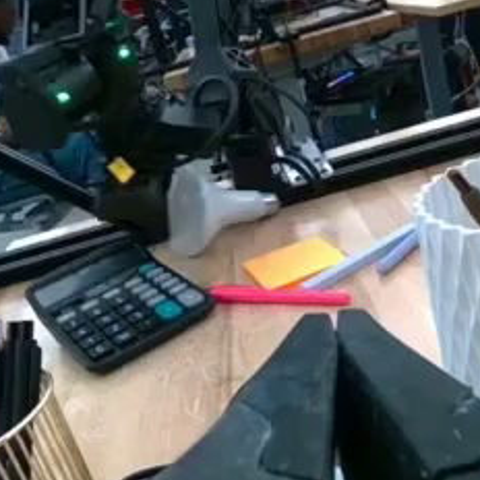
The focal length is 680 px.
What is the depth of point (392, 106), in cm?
280.8
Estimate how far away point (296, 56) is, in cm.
215.3
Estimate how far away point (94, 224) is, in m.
0.800
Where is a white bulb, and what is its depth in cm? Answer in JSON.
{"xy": [207, 203], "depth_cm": 68.7}
